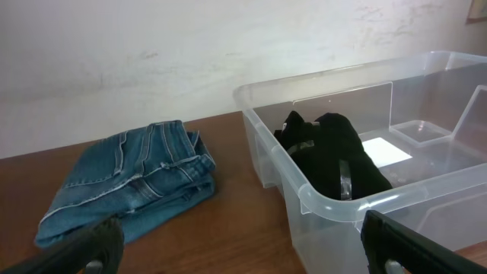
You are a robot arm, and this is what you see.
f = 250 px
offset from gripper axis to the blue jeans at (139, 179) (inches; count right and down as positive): (-5, 4)
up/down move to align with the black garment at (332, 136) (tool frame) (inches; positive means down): 3
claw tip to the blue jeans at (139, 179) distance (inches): 10
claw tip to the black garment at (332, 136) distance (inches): 11
